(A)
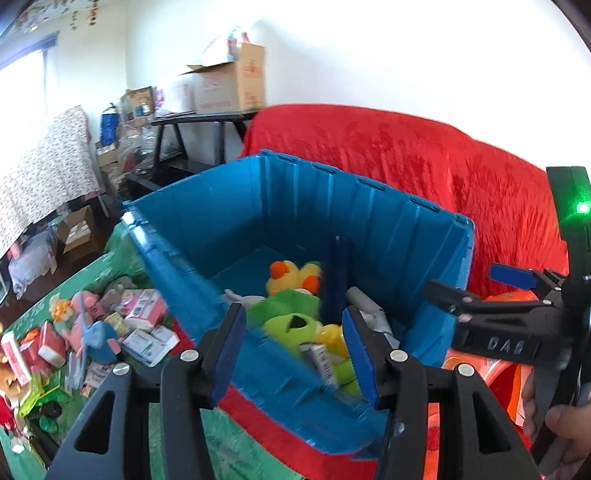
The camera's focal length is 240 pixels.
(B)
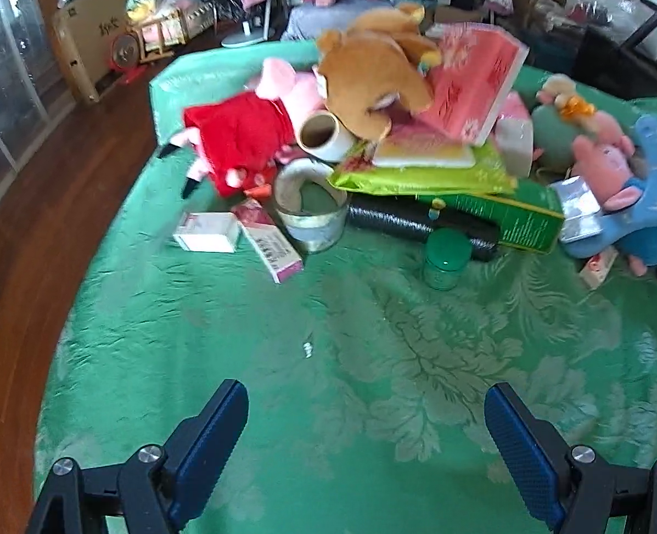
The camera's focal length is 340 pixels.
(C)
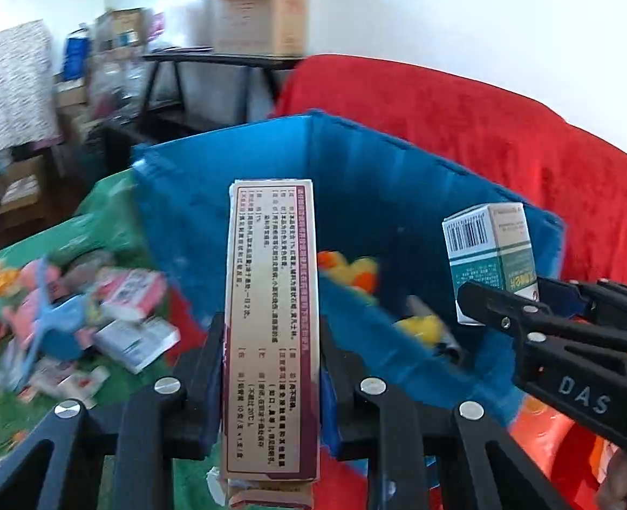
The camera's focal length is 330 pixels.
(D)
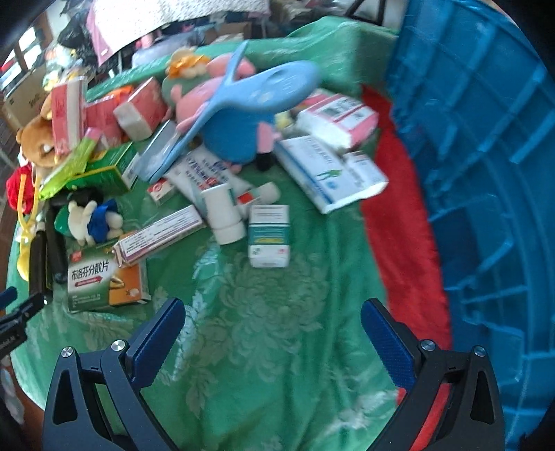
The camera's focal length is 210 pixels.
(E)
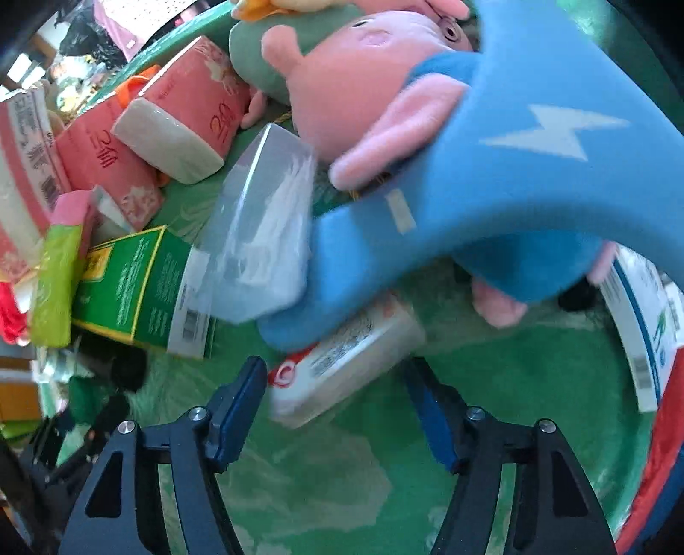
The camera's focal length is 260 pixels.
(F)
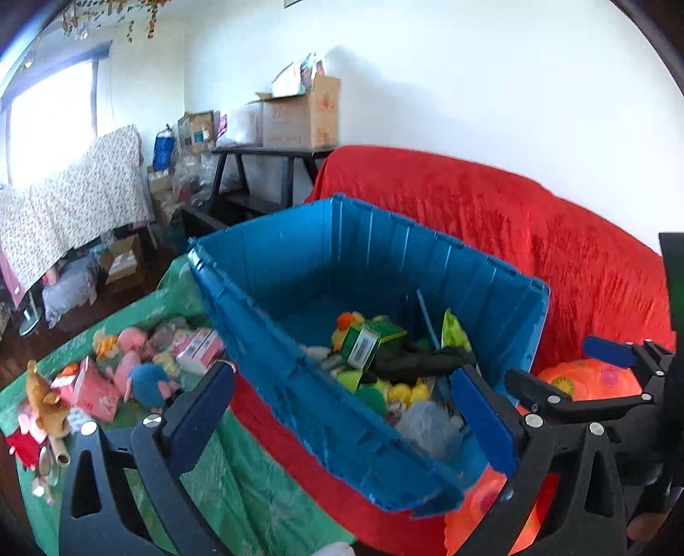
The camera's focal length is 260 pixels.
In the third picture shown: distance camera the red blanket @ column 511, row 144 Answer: 21.5 inches
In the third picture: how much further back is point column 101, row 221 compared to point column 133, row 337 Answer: 6.5 inches
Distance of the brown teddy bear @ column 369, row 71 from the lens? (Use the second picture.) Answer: 10.9 inches
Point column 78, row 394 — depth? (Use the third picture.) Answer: 15.6 inches
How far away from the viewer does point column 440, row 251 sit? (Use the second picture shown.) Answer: 11.3 inches
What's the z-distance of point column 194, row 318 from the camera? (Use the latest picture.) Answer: 26.5 inches
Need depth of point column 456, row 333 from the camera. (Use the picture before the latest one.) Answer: 4.6 inches
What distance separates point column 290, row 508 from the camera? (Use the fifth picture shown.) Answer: 3.7 inches
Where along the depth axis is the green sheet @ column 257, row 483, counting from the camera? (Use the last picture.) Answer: 13.9 inches
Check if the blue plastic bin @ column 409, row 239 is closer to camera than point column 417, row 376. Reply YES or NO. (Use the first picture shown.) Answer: NO
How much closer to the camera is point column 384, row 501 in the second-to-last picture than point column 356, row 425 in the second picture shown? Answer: 6.0 inches
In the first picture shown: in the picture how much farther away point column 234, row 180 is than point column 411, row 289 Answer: 2.9 inches
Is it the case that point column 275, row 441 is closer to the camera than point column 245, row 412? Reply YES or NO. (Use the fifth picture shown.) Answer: NO
